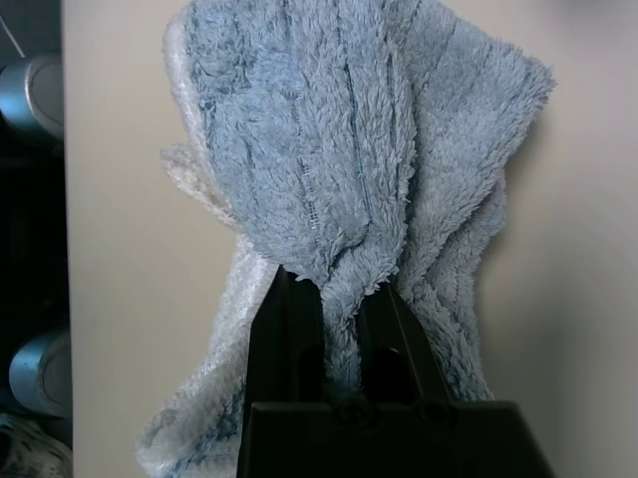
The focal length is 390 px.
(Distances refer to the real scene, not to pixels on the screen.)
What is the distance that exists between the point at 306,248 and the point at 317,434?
0.053 metres

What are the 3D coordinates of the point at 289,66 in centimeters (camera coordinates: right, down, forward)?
(-0.7, -4.8, 10.9)

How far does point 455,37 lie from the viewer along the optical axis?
0.122 meters

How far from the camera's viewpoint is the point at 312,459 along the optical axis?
0.057 metres

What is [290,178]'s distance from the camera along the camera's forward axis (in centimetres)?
10.7

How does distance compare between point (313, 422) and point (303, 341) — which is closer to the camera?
point (313, 422)

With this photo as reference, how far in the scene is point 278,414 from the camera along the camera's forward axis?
0.204 ft

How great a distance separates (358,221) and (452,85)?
57 millimetres

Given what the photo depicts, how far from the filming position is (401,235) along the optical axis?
0.353ft

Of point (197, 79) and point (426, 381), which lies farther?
point (197, 79)

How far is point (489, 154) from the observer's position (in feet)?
0.395

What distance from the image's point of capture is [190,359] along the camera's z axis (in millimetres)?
201

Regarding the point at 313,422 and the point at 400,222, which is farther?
the point at 400,222

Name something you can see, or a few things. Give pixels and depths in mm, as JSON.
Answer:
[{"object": "rag", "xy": [339, 168], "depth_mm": 105}]

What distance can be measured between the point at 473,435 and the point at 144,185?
7.58 inches

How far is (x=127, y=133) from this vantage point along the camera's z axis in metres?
0.206

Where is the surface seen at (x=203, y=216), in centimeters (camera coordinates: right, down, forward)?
(-5.5, -1.1, 19.7)

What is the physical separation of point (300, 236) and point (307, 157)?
21 millimetres
